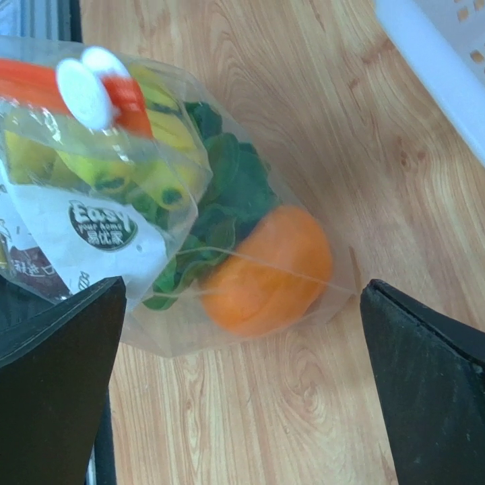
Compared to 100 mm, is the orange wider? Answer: no
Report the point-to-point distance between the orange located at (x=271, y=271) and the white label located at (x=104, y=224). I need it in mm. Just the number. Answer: 95
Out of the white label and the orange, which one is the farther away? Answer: orange
